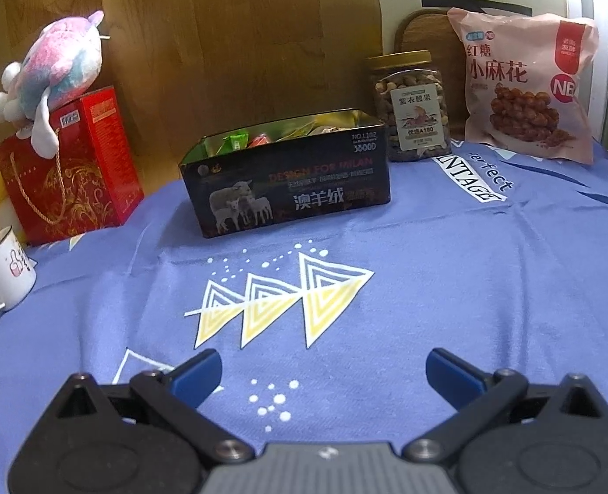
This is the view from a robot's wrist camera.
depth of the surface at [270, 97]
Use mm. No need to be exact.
Around 460 mm.
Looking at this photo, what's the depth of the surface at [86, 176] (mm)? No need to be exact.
Around 366 mm.
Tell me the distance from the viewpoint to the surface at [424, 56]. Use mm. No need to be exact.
Around 356 mm.
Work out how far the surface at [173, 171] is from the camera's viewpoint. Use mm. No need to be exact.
Around 507 mm.
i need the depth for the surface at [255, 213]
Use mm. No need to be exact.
Around 322 mm.
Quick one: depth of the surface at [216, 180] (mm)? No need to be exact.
Around 298 mm.
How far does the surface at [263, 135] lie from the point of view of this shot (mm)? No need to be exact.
Around 405 mm.
